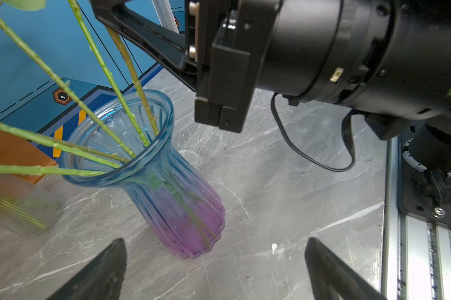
1. On which side, left or right, of the fingers is the vase at x=176, y=181?
[A] left
[B] right
[A] left
2. How far ahead along the tool axis is the vase at x=176, y=181 from the TCP?
[A] 0.095 metres
[B] 0.051 metres
[A] 0.095 metres
